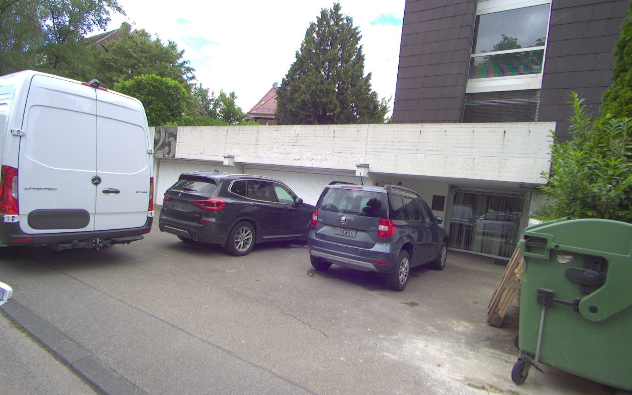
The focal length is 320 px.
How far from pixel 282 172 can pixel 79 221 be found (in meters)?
7.52

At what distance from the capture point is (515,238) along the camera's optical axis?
9.98m

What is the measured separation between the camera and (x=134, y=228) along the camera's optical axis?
205 inches

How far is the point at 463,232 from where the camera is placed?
422 inches

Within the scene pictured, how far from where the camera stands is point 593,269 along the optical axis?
2.48 metres

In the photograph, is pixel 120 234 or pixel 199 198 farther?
pixel 199 198

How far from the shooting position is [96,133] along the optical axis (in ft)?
15.4

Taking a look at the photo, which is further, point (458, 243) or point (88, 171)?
point (458, 243)

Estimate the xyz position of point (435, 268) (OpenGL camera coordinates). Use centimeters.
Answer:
(269, -135, -742)

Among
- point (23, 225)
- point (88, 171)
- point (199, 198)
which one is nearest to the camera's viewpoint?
point (23, 225)

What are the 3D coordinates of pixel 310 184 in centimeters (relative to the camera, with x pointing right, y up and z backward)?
(-23, 70, -1103)

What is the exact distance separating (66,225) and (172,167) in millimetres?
11122

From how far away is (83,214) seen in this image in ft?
15.0

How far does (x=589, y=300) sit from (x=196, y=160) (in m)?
13.1

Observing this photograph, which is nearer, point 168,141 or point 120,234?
point 120,234

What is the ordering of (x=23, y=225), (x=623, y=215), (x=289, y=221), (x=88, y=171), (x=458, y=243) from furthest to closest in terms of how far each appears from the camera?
(x=458, y=243) → (x=289, y=221) → (x=88, y=171) → (x=23, y=225) → (x=623, y=215)

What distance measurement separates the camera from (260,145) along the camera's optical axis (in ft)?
37.6

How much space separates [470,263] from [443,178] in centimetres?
233

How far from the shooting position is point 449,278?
669 centimetres

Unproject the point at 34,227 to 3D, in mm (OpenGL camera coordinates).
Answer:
(-3629, -267, -4159)

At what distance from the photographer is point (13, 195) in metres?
4.04

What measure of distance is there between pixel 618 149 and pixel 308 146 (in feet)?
25.1

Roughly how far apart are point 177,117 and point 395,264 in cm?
1440
